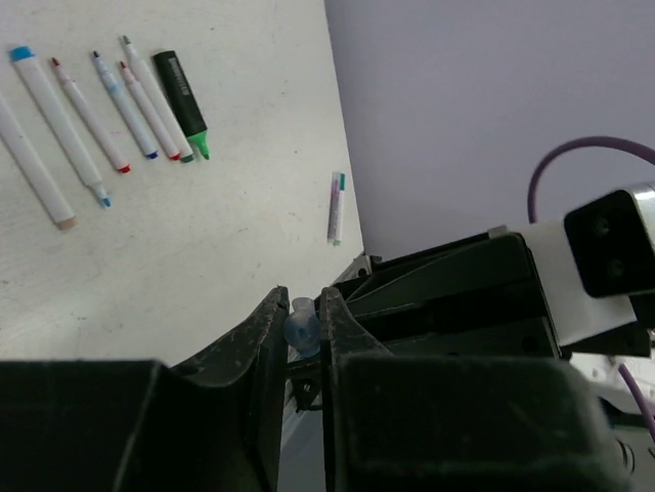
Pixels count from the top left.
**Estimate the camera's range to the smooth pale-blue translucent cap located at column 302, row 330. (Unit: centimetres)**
~11.8 centimetres

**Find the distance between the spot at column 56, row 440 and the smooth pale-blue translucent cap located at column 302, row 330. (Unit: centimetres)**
~8.9 centimetres

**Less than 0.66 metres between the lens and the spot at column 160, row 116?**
yes

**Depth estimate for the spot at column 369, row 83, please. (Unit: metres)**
~0.731 metres

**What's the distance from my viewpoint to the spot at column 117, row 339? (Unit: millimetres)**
~317 millimetres

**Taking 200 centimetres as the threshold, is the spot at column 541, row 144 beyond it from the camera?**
no

